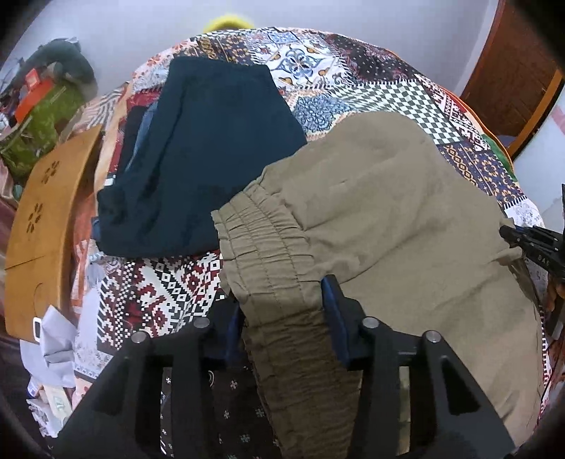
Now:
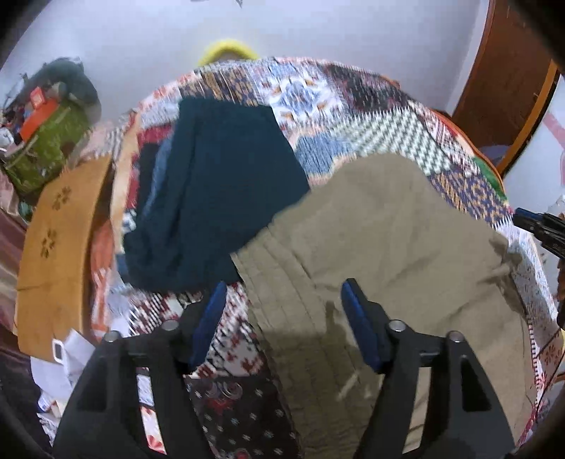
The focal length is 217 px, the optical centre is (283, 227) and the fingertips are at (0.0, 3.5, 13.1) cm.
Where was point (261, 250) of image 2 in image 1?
[246, 203]
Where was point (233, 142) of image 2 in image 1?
[225, 99]
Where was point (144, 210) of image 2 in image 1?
[125, 170]
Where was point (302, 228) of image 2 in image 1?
[295, 179]
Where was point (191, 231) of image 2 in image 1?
[171, 189]
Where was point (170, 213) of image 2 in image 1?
[149, 169]
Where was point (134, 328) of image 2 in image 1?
[104, 300]
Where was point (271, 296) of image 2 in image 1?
[253, 256]
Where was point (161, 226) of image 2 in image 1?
[139, 184]
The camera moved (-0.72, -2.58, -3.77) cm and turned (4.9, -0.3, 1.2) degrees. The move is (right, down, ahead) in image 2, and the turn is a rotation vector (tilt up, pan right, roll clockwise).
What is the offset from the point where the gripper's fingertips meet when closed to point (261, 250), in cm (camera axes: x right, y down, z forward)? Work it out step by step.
In image 1: (246, 203)
Lens distortion: small
With the camera's turn undone = (246, 203) rotated by (-4.9, 0.3, -1.2) degrees = (247, 222)
Parallax in y = 222 − 250 = -28 px
Pixels from centre = 222 − 227 = -5 px
Depth = (focal length × move down − pixels from centre × move ahead) / parallax = (217 × (-2.58) − (-5) × (-3.77)) / (-28) = (-559.86 − 18.85) / (-28) = -578.71 / (-28) = 20.7 cm
Right of the camera = (x − centre x) × depth / focal length = (261 − 283) × 20.7 / 217 = -2.1 cm
Down from the camera = (y − centre y) × depth / focal length = (250 − 227) × 20.7 / 217 = 2.2 cm
Offset = (right, down, depth) − fingertips = (-2.1, 2.2, 20.7) − (0.0, 3.5, 13.1) = (-2.1, -1.3, 7.6) cm
Would the fingertips close on that exact spot? no
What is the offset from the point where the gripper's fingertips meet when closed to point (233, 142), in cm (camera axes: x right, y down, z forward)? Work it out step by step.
In image 1: (225, 99)
Lens distortion: too large to triangulate
Depth by eye ≈ 31.7 cm
Right of the camera ≈ -7.8 cm
Down from the camera ≈ -13.4 cm
Offset = (right, down, depth) − fingertips = (-7.8, -13.4, 31.7) − (0.0, 3.5, 13.1) = (-7.8, -16.9, 18.6) cm
Would the fingertips close on that exact spot? no
